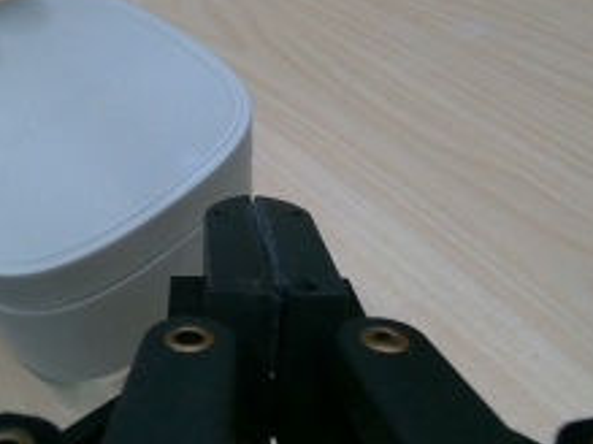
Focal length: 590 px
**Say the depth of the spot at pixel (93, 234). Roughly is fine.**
roughly 10cm

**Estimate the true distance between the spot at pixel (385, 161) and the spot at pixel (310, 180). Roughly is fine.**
roughly 4cm

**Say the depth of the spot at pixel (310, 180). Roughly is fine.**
roughly 26cm

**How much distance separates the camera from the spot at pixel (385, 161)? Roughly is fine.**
roughly 27cm

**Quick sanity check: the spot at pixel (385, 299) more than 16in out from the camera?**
nope

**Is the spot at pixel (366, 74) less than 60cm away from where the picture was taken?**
yep

